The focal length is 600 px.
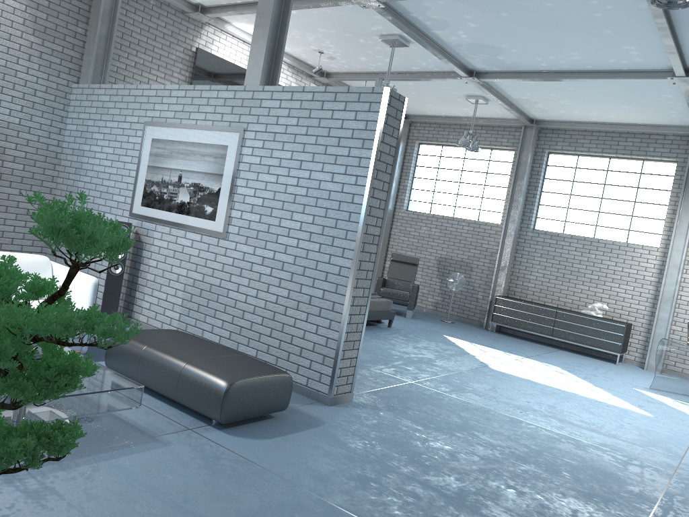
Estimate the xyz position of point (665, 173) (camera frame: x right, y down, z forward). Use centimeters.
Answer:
(545, -144, 1013)

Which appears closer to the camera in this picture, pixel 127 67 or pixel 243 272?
pixel 243 272

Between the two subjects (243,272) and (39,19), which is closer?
(243,272)

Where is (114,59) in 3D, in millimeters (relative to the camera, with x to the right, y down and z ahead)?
(-2896, -2506, 7519)

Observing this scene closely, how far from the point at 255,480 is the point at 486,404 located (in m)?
3.05

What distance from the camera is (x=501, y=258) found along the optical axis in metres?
11.3

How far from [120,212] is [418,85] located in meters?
5.75

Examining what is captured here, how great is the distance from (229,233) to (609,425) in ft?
13.1

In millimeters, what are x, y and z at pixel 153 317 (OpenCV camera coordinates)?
(-1911, 590, 5979)

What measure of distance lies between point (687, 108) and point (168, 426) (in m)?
8.53

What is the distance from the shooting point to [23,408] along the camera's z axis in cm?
306

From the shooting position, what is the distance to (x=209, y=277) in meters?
5.55

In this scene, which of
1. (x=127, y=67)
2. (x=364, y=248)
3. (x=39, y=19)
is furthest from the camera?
(x=127, y=67)

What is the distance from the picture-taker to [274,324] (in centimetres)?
504

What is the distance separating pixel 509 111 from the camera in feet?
33.7

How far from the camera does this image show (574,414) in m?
5.84

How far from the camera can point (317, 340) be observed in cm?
477

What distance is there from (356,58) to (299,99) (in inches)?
180

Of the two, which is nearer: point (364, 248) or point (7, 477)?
point (7, 477)

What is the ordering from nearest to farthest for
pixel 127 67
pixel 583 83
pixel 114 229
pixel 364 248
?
1. pixel 114 229
2. pixel 364 248
3. pixel 127 67
4. pixel 583 83

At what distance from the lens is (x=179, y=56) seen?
8.27 meters

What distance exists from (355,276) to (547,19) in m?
3.89

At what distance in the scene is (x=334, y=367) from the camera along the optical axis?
465 centimetres
